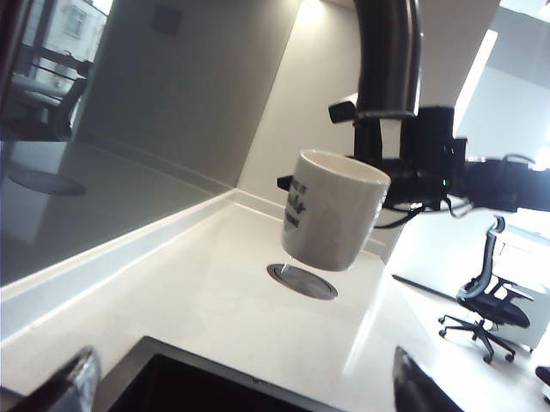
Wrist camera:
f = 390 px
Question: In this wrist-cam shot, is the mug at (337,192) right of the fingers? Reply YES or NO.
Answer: YES

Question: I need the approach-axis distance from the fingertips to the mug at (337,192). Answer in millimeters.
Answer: 234 mm

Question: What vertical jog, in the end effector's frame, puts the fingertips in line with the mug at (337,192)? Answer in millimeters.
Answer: down by 72 mm

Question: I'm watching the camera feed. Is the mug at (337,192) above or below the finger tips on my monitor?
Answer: above

